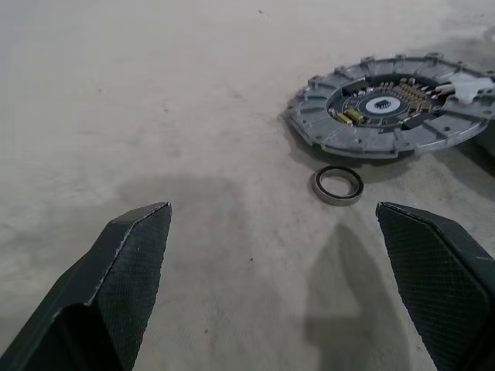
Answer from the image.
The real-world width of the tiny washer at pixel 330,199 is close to 2.1 centimeters.
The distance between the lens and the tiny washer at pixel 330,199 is 12.3 centimeters.
